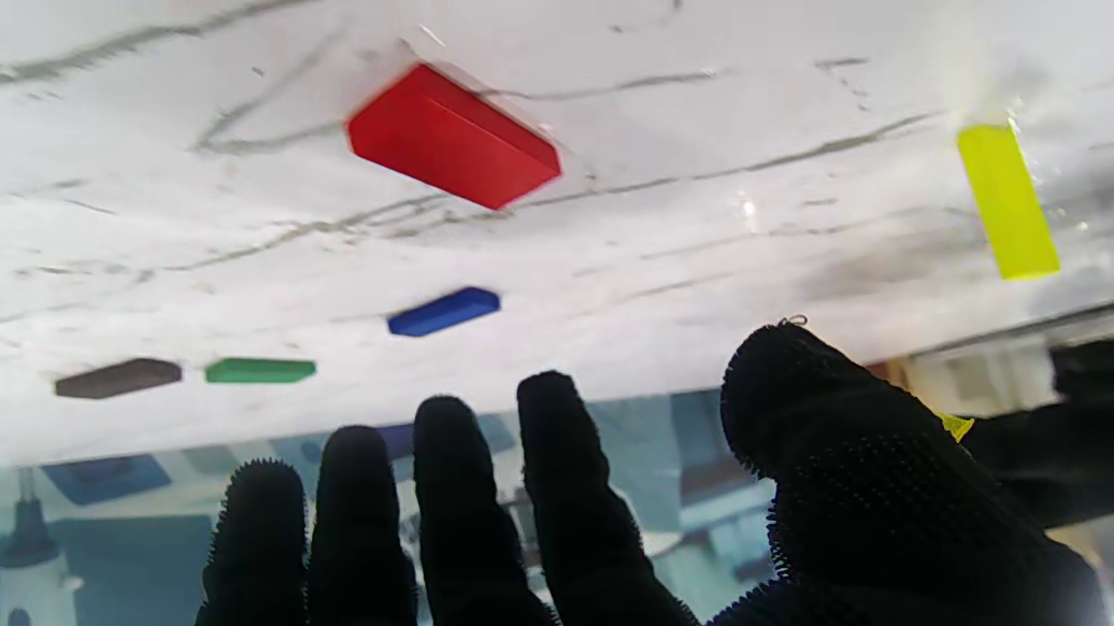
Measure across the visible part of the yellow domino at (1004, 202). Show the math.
Physical size ≈ 1.6 cm
Opposite edges: (980, 211), (1035, 192)
Apparent size = √((1035 - 980)² + (211 - 192)²) = 58 px
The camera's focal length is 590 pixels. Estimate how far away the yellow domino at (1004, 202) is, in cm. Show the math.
Distance from the camera = focal length × physical size / apparent size = 590 × 1.6 / 58 = 16.3 cm
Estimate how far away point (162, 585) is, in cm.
56.8
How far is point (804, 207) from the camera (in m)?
0.199
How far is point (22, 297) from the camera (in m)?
0.152
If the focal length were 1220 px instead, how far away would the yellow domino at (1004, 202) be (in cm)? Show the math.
Distance from the camera = focal length × physical size / apparent size = 1220 × 1.6 / 58 = 33.7 cm
